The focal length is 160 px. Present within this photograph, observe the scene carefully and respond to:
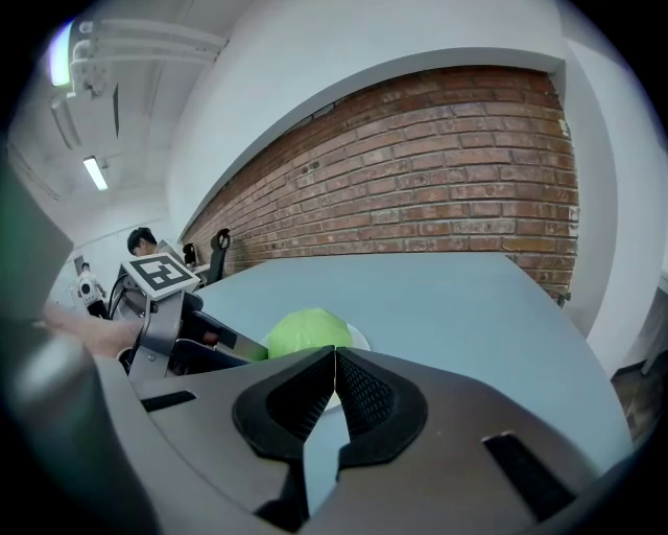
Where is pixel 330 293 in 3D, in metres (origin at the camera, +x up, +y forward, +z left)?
(-0.061, 0.381, 0.014)

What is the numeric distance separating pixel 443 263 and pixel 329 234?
1.618ft

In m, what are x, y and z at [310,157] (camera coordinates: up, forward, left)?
(0.515, 0.639, 0.119)

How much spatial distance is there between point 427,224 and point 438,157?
0.768 feet

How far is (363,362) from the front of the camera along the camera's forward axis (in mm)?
82

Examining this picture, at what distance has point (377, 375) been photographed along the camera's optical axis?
0.219 ft

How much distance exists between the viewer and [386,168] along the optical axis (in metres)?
0.507

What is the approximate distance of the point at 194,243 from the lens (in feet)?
7.020

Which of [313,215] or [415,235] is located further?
[313,215]

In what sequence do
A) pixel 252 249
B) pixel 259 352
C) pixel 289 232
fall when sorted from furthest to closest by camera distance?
pixel 252 249 > pixel 289 232 > pixel 259 352

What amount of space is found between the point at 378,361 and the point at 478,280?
0.347 metres

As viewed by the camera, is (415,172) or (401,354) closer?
(401,354)

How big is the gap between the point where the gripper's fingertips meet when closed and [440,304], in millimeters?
236

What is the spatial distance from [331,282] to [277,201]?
0.665 m

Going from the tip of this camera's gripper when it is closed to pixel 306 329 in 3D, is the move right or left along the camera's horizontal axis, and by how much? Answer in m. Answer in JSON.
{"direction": "left", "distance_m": 0.023}

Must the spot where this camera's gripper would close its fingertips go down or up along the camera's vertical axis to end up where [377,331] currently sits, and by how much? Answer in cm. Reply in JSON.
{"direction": "down", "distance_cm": 4.3}

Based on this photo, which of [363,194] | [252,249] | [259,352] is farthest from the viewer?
[252,249]

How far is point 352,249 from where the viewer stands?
2.266 feet

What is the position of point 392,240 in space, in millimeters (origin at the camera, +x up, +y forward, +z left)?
(105, 586, -220)

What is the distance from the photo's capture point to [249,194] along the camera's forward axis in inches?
37.37

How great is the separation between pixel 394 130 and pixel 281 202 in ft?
2.150

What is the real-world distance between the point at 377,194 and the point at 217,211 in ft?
5.065

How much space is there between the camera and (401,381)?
6.0 centimetres

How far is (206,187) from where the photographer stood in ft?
3.407

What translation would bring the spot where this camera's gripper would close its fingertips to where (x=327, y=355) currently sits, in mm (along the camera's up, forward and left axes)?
(-4, -12, -1)

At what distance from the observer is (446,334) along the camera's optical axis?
18.1cm

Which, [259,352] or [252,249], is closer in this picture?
[259,352]
